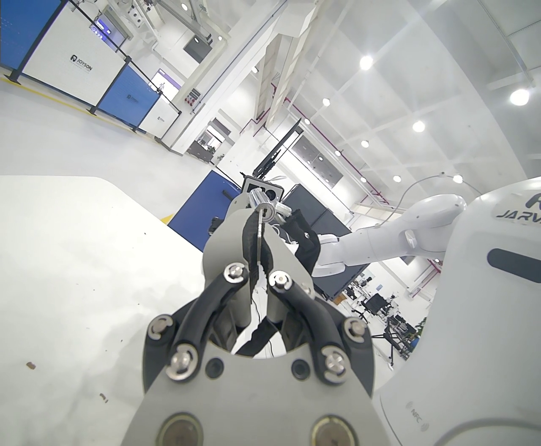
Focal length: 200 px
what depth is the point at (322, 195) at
7.63 meters
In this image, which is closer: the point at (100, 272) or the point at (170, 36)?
the point at (100, 272)
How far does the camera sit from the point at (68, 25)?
2.10 meters
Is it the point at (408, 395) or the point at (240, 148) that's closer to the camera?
the point at (408, 395)
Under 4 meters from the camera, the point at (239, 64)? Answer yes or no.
no
